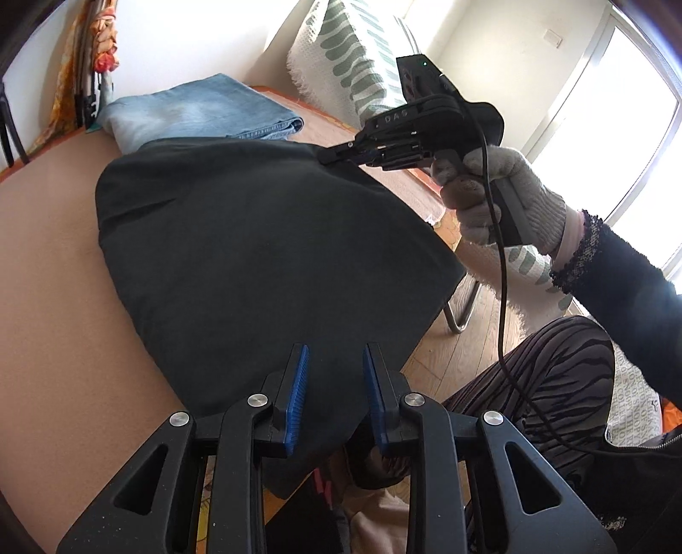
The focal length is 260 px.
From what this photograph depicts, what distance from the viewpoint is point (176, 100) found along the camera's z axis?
0.291 metres

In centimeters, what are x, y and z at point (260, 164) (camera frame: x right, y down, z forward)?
(-7.2, -11.2, 22.1)

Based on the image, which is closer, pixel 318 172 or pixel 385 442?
pixel 385 442

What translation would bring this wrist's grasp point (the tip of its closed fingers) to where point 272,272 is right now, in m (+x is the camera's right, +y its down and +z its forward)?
(-0.042, -0.042, 0.038)

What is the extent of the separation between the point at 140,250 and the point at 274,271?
0.110 metres

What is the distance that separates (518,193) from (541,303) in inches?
18.07

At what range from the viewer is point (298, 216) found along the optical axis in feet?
0.644

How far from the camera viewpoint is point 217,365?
0.132m

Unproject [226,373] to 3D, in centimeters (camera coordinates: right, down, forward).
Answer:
(-6.1, 5.0, 13.0)

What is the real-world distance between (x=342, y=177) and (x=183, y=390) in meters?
0.220

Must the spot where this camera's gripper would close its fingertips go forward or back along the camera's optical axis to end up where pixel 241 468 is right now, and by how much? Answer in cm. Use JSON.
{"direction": "back", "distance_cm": 8.2}

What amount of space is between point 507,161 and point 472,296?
2.795ft

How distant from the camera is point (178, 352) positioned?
0.131m

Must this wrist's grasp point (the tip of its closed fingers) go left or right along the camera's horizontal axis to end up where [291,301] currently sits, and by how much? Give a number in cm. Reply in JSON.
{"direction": "left", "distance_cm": 2.8}

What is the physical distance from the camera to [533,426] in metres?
0.176

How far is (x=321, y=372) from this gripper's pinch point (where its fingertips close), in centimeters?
2.1

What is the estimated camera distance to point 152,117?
9.77 inches

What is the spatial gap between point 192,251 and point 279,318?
3.17 inches

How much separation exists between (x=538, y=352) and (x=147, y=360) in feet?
1.173

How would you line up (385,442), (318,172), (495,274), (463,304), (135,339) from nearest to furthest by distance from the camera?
1. (385,442)
2. (135,339)
3. (318,172)
4. (495,274)
5. (463,304)

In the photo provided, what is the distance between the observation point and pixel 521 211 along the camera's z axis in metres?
0.186

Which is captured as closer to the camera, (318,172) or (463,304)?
(318,172)

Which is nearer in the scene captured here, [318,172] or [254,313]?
[254,313]

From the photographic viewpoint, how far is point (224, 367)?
0.431 feet

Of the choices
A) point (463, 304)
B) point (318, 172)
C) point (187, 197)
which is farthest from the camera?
point (463, 304)

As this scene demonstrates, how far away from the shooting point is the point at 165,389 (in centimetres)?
12.9

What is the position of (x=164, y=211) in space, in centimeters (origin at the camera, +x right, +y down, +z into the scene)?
(-14.2, -5.9, 17.6)
